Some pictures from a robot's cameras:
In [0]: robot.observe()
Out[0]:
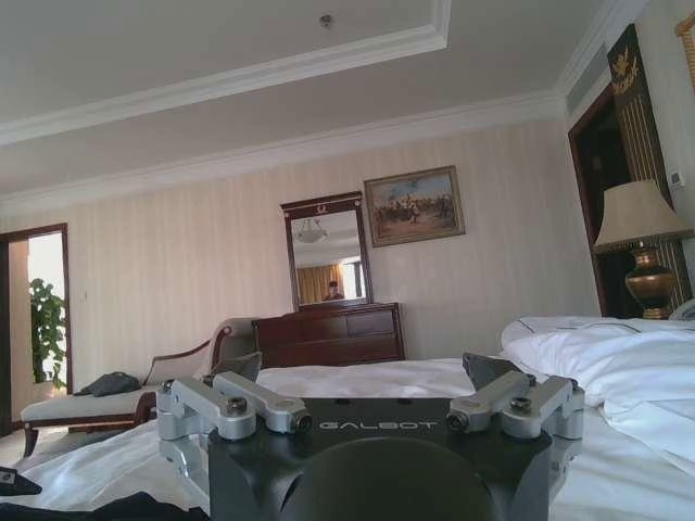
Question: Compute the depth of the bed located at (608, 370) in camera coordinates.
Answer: 64 centimetres

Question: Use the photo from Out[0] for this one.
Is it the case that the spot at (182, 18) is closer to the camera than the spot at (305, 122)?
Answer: Yes

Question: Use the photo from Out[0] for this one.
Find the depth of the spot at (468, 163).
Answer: 359 centimetres

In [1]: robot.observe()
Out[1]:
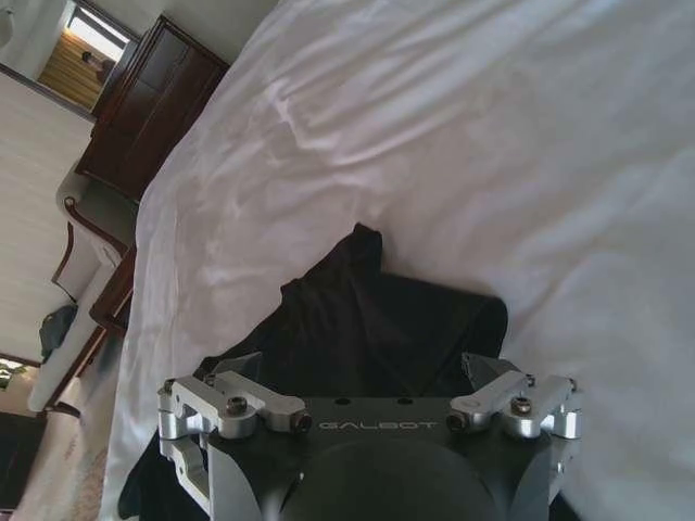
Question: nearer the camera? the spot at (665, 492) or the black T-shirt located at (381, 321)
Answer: The spot at (665, 492)

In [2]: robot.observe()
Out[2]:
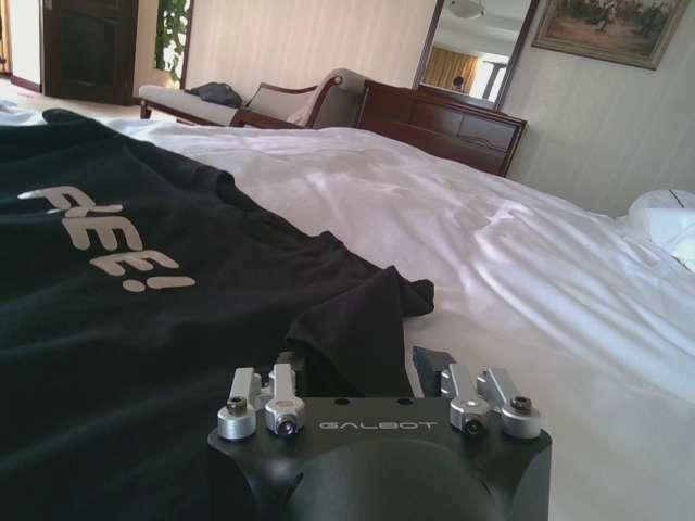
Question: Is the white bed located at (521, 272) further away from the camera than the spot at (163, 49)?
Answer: No

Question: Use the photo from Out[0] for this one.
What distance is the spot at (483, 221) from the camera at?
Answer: 352 centimetres

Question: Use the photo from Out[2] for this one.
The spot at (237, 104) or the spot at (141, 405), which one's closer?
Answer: The spot at (141, 405)

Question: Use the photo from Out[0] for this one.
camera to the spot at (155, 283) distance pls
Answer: 401 centimetres

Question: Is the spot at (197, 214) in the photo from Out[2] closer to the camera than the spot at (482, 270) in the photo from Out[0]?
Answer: Yes

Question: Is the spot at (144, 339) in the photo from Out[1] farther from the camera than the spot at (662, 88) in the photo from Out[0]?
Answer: No

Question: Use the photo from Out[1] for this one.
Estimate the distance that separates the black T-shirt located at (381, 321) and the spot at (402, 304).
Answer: 3 centimetres

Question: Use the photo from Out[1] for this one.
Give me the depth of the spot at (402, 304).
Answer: 36 centimetres

